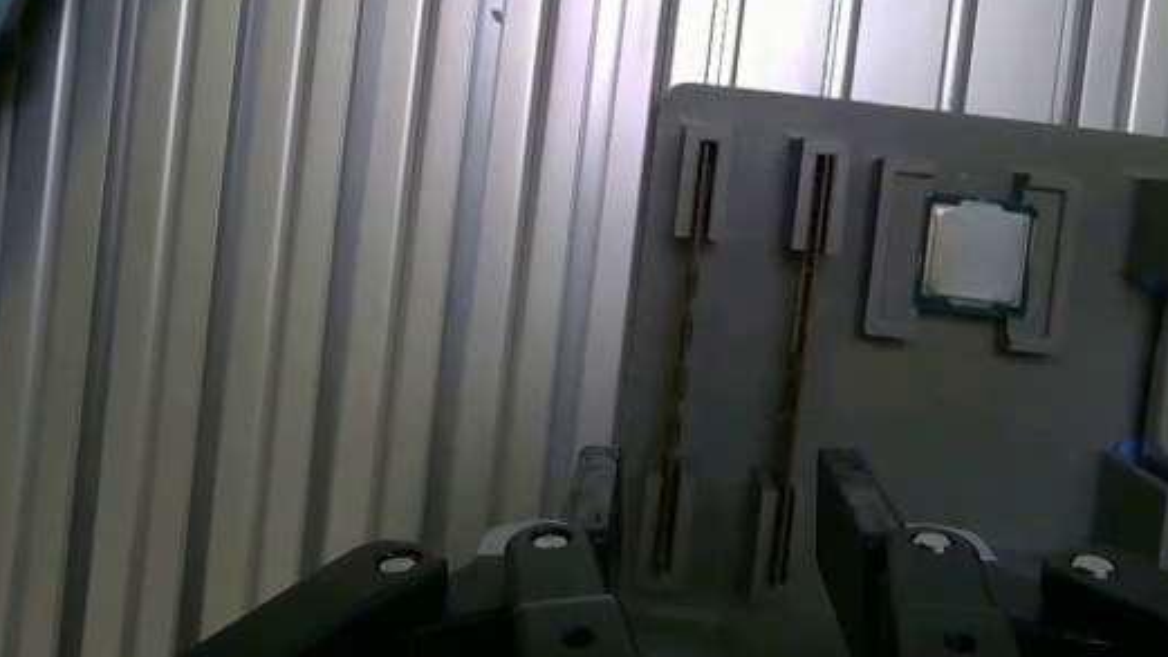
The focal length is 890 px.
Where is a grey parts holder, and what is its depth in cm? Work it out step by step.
Pixel: (783, 337)
Endpoints: (623, 378), (1128, 437)
Span in the image = √((1128 − 623)² + (437 − 378)²) = 508 px
Real span ≈ 17.0 cm
Distance from the camera = focal length × real span ÷ span in the image = 890 × 17.0 ÷ 508 = 29.8 cm
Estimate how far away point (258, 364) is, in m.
0.297
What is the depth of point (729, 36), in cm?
29.6
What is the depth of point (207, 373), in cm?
29.7
